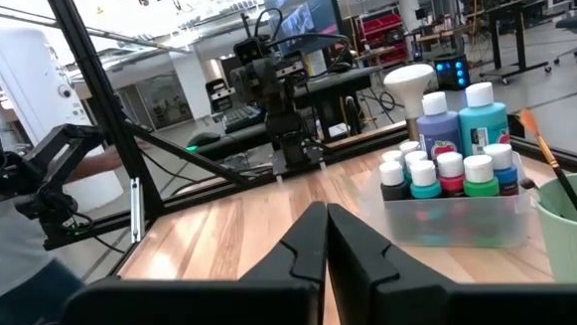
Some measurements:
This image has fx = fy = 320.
How much is the distance from the surface at (497, 41) to the surface at (130, 103)? Approx. 5.223 m
Camera-wise, the surface at (270, 122) or the surface at (301, 220), which is closer? The surface at (301, 220)
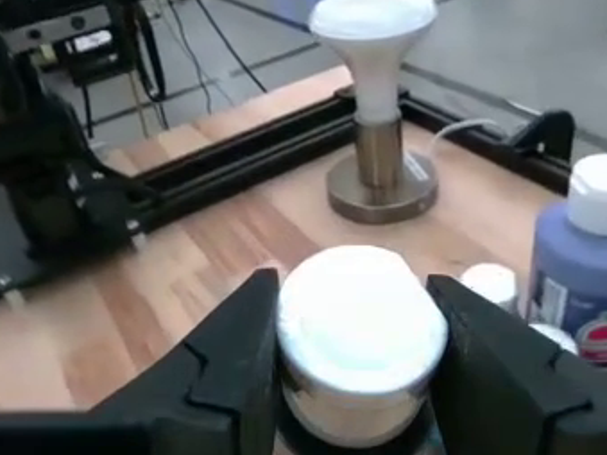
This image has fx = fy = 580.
How much is the distance from the surface at (17, 317) to the surface at (351, 414)? Approx. 0.434 m
Camera-wise, the surface at (17, 317) or the surface at (351, 414), which is closer? The surface at (351, 414)
